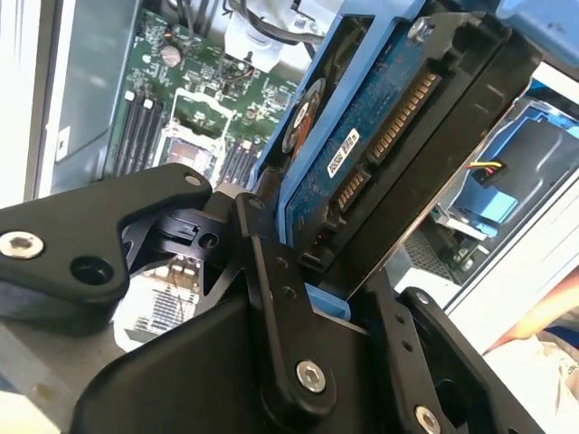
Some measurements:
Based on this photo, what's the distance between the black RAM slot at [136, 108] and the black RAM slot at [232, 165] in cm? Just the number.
12.8
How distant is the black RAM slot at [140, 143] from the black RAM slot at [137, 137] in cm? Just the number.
0.7
